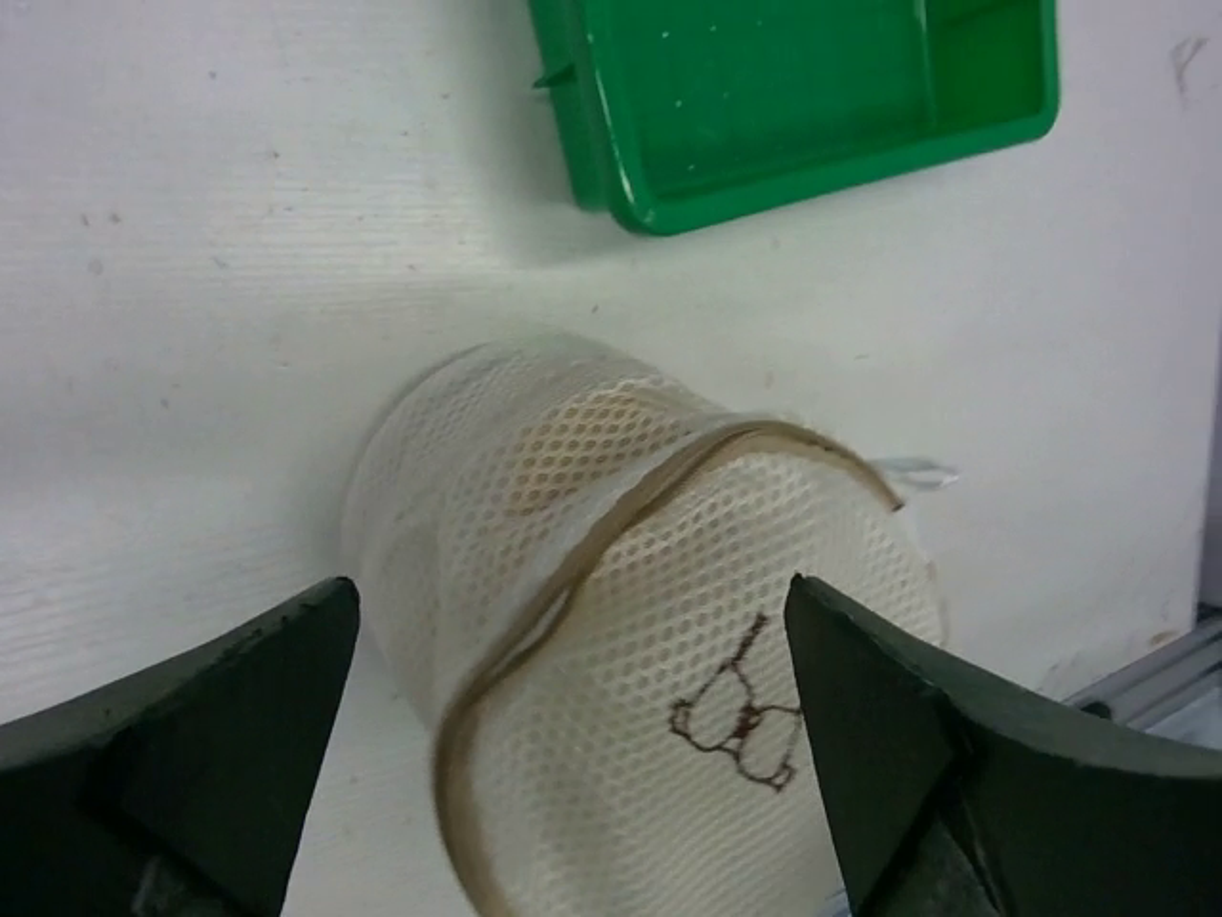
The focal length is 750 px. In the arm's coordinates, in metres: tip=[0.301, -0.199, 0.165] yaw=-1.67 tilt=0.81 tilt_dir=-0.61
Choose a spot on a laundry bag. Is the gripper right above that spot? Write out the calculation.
Laundry bag: at (579, 539)
Spot straight below the gripper: (533, 554)
Error right in the picture ≈ 0.008 m
Error up in the picture ≈ 0.004 m
Picture right, in the arm's axes = (cos(yaw), sin(yaw)) = (cos(-1.67), sin(-1.67)) = (-0.099, -0.995)
Picture up, in the arm's axes = (-sin(yaw), cos(yaw)) = (0.995, -0.099)
Move = error right * picture right + error up * picture up = 0.008 * (-0.099, -0.995) + 0.004 * (0.995, -0.099) = (0.003, -0.008) m
Target = tip + move = (0.301, -0.199) + (0.003, -0.008) = (0.304, -0.207) m
Distance to move = sqrt(0.003^2 + (-0.008)^2) = 0.009 m
Lined up (within 0.02 m)? 0.009 < 0.02, so yes
